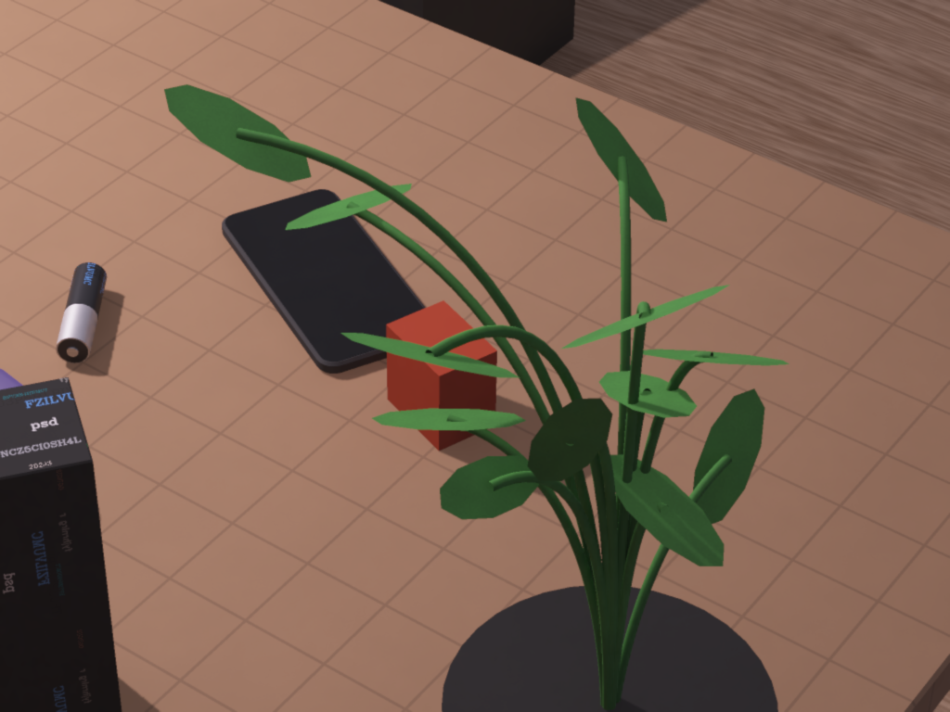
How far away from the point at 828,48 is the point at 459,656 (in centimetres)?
209.6

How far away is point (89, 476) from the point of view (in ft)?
3.45

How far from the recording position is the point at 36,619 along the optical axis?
109.5 centimetres

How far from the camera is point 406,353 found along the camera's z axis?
806mm

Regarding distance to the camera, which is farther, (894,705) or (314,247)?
(314,247)

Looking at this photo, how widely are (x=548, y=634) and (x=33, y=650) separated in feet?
0.74

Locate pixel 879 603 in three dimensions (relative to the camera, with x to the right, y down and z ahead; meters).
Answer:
(0.196, 0.120, 1.241)

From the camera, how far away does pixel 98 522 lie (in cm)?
107.0

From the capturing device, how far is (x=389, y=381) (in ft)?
4.39

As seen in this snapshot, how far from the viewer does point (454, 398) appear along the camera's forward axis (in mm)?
1303

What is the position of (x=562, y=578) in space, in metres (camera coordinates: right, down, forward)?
(0.043, 0.109, 1.250)

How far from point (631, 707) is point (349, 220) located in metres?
0.50

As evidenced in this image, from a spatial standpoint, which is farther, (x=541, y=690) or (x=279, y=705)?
(x=279, y=705)

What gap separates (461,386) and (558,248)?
0.577ft

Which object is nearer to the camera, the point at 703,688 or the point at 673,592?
the point at 703,688

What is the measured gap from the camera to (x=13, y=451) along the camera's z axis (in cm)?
105.1

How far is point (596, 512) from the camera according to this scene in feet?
4.22
